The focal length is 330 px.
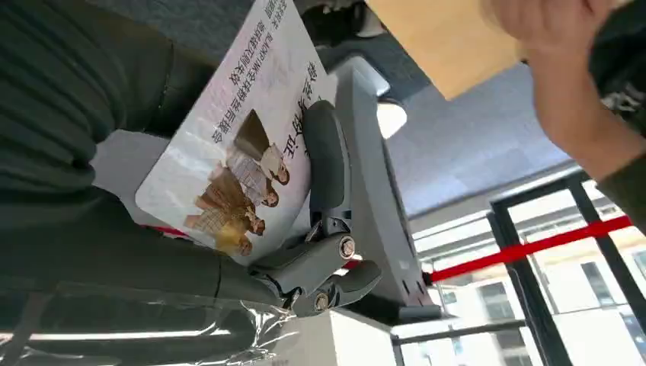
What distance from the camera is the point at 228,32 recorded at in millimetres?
1292

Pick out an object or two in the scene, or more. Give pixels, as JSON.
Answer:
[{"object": "printed card", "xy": [244, 146]}]

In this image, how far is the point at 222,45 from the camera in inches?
52.93
